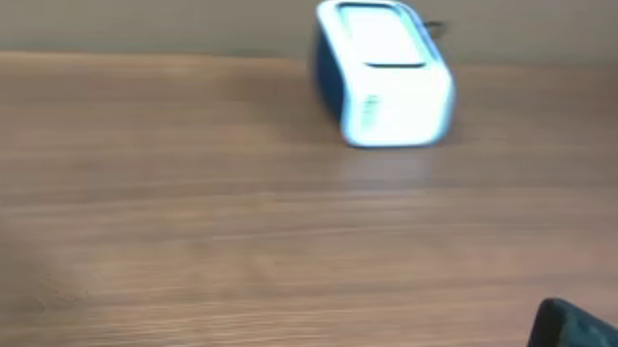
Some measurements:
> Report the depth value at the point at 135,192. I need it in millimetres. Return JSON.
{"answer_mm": 431}
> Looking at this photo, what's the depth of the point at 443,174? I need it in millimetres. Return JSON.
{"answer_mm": 524}
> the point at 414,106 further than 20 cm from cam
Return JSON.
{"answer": true}
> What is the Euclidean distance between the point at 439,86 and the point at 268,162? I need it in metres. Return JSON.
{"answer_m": 0.155}
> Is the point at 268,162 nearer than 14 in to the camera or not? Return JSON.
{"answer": false}
